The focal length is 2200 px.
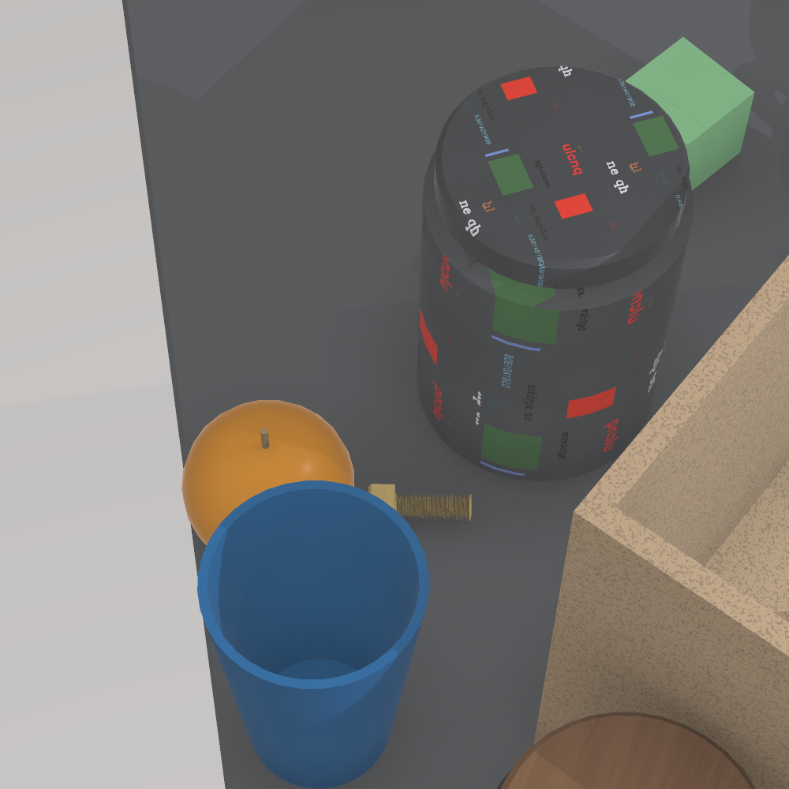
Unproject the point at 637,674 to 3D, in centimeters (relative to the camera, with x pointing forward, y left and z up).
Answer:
(65.5, -7.3, -8.4)

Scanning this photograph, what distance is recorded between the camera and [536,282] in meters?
0.697

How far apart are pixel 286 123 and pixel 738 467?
0.262 metres

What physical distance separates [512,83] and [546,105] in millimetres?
14

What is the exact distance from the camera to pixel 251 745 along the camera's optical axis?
750 mm

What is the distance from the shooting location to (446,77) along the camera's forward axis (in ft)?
2.963

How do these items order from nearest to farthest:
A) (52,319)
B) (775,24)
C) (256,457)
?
(256,457) → (775,24) → (52,319)

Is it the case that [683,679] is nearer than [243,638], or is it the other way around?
[683,679]

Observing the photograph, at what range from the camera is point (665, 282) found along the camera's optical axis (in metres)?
0.718

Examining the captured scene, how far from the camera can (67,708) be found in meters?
1.443

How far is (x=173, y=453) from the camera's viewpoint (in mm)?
1544

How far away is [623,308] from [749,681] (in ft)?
0.488

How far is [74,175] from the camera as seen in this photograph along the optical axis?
1.669 m

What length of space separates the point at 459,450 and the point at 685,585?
215mm

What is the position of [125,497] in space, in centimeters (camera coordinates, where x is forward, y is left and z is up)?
(152.6, 18.7, -7.2)

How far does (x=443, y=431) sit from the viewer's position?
0.802m

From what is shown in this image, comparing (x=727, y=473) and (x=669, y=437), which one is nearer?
(x=669, y=437)

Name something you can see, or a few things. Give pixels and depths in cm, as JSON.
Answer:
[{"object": "bolt", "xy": [423, 503], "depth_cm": 78.8}]
